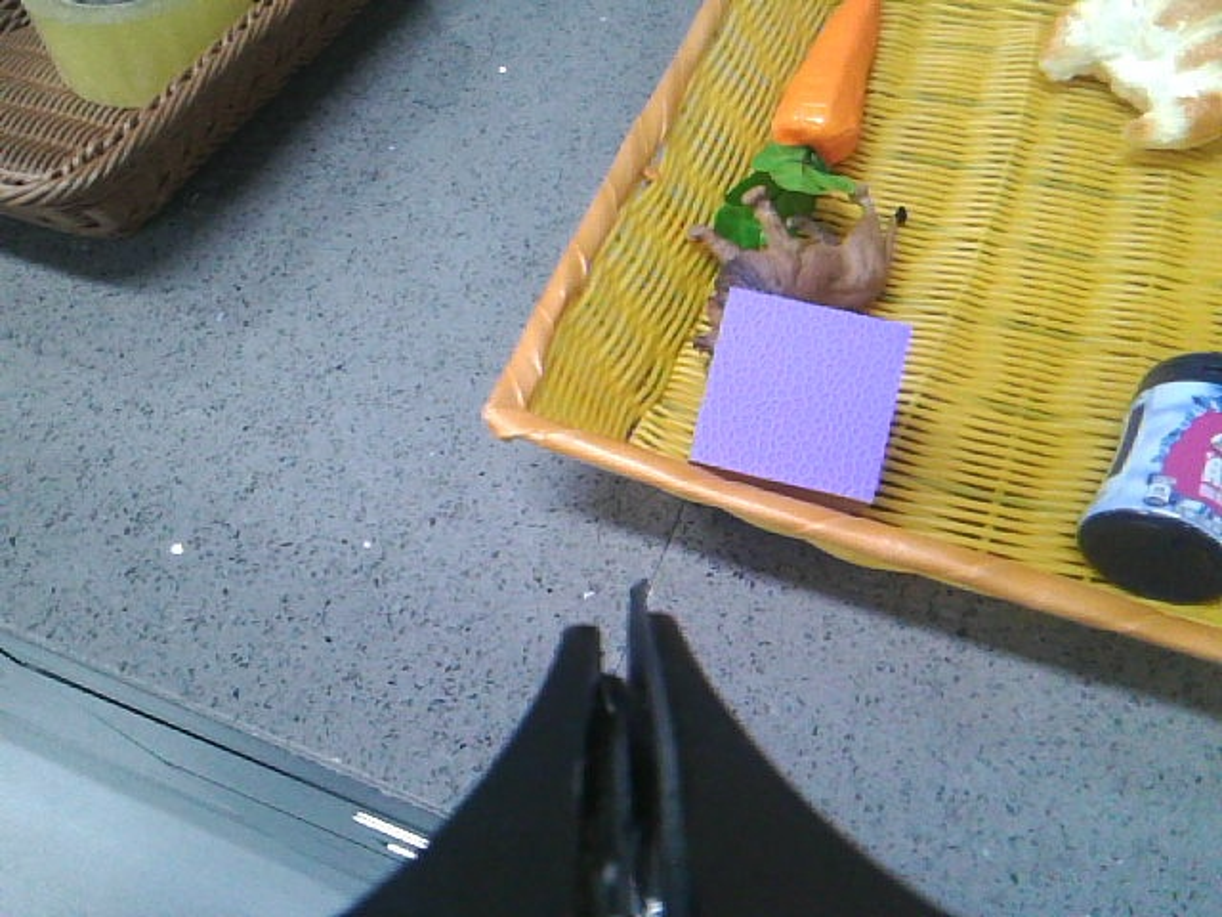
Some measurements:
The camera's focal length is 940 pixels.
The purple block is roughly 5.8 cm across.
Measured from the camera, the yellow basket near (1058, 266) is 41.8 cm away.
